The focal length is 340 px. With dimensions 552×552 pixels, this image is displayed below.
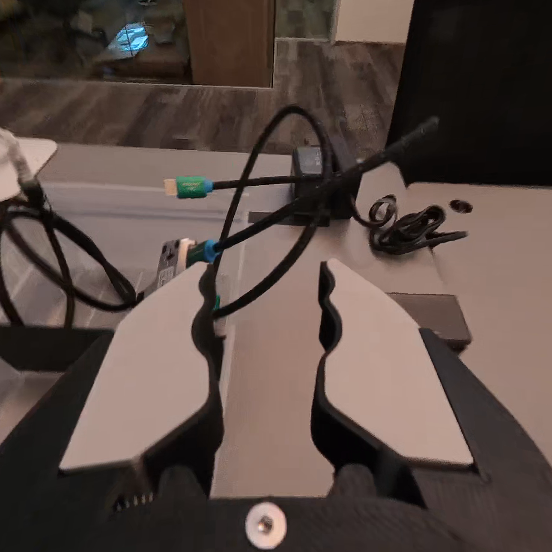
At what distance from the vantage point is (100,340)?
8.9cm

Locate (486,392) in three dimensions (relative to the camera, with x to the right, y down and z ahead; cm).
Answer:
(4.6, 2.6, 7.5)

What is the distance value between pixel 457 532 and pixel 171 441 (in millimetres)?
50

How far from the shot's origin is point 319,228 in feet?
1.498

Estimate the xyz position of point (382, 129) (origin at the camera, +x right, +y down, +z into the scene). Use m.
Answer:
(0.677, -0.923, 2.235)

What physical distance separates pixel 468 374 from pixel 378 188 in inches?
19.04

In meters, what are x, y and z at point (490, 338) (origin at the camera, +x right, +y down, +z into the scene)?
(0.227, 0.068, 0.365)

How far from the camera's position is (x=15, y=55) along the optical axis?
2959 mm

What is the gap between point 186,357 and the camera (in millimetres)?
83

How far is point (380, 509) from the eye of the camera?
0.051 m

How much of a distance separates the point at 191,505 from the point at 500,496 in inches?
1.99

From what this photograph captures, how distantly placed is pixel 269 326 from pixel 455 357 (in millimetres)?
272

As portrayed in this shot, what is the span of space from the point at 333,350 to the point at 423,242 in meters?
0.372

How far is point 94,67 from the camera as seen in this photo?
281.9cm

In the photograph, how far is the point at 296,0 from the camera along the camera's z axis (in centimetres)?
458.5

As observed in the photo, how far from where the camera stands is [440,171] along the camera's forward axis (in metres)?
0.706

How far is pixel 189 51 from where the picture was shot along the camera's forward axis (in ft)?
8.057
